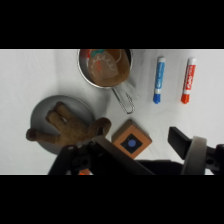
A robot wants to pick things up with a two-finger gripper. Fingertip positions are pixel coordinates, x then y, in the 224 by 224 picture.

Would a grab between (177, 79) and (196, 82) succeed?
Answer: Yes

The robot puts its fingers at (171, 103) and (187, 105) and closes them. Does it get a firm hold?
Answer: No

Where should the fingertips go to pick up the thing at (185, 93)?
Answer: [[180, 81], [193, 81]]

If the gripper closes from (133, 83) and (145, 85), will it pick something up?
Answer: No

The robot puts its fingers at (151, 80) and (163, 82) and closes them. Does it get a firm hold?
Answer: Yes

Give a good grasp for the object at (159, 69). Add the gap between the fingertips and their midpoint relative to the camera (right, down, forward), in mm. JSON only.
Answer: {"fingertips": [[151, 81], [164, 81]], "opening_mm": 40, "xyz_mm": [131, -91, 347]}

